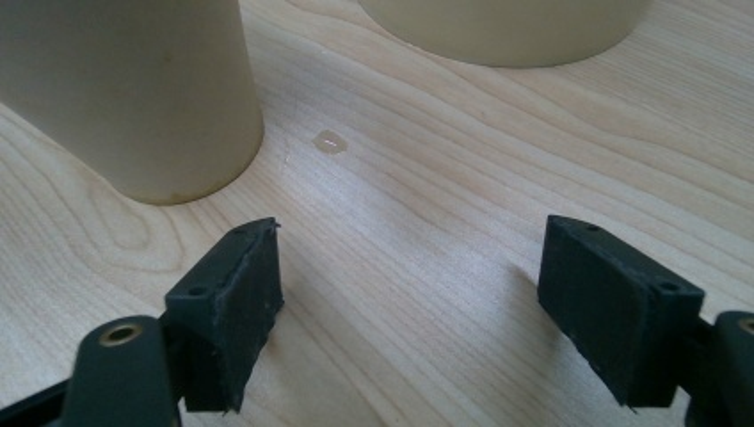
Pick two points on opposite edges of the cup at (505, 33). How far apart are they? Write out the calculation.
Real size ≈ 9.4 cm
Edges: (392, 33), (628, 33)
Apparent size = 628 - 392 = 236 px
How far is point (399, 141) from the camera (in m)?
0.13
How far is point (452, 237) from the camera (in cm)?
11.3
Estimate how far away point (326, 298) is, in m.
0.10
